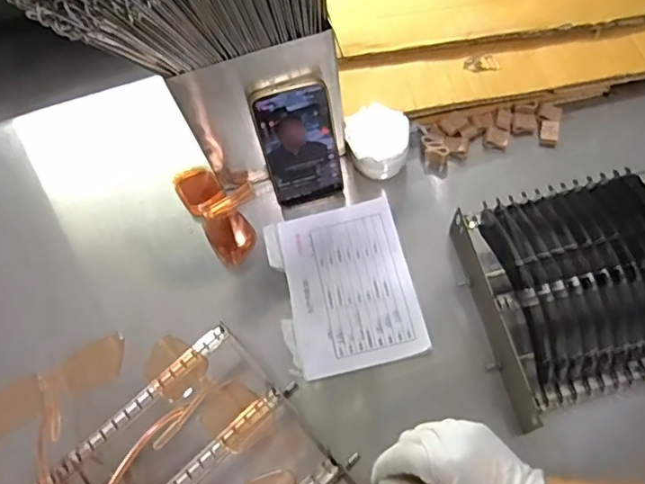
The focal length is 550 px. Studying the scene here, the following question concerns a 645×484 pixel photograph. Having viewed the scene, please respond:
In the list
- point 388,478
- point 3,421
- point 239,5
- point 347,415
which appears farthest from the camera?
point 347,415

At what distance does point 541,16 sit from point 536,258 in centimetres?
31.4

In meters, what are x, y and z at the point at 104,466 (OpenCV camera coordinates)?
(-0.191, 0.195, 0.504)

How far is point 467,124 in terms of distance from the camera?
629 millimetres

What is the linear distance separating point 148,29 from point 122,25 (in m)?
0.021

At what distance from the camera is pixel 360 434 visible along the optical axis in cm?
112.3

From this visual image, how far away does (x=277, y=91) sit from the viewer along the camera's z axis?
49.9 centimetres

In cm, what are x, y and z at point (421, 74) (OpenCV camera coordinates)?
(11.8, -20.1, 63.5)

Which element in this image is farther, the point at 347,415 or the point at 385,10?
the point at 347,415

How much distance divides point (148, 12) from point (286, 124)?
0.186 metres

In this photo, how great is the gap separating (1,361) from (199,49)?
403 millimetres

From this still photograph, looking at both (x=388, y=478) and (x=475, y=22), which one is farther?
(x=475, y=22)

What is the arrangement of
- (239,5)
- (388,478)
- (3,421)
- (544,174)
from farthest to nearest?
(544,174) → (3,421) → (388,478) → (239,5)

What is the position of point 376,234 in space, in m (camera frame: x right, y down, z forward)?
(0.059, -0.010, 0.593)

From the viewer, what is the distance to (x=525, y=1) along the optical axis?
2.158ft

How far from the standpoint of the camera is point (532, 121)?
0.628 metres

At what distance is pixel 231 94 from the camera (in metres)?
0.573

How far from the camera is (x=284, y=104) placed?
510 millimetres

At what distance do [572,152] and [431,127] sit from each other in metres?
0.166

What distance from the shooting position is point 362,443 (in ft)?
3.592

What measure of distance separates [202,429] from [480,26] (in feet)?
1.812

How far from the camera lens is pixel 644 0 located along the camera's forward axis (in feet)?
2.131

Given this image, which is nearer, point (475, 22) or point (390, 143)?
point (390, 143)
